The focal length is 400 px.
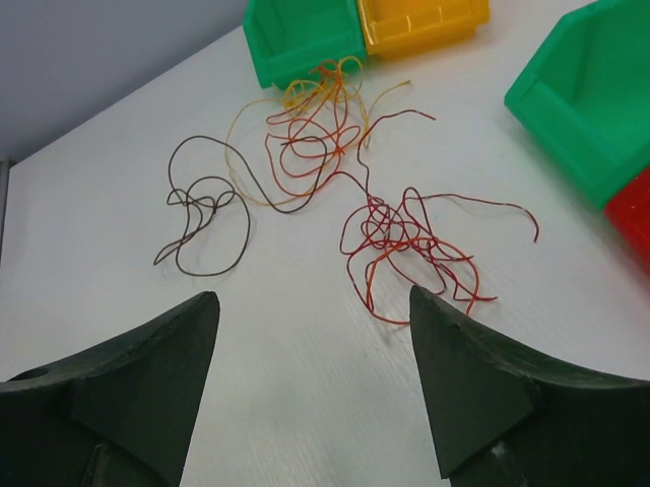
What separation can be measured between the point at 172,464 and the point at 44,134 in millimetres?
679

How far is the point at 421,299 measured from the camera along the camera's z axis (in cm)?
13.1

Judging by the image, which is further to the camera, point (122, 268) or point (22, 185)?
point (22, 185)

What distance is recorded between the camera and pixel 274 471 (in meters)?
0.247

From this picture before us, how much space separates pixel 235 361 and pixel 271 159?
0.204 m

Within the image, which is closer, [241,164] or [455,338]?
[455,338]

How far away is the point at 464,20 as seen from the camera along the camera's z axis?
0.379 m

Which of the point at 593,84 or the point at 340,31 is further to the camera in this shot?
the point at 340,31

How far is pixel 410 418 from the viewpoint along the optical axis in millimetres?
239

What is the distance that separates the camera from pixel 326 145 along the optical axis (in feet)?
1.284

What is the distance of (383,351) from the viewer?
266 mm

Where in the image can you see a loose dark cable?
(204, 213)

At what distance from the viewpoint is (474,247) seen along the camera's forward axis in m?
0.285

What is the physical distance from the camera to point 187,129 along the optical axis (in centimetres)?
48.9

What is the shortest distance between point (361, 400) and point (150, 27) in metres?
0.591

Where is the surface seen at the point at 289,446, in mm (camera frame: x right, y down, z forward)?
(-23, 127, 252)

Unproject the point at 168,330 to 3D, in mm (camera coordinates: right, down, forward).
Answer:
(-40, 21, 102)

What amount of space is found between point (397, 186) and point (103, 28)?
496mm
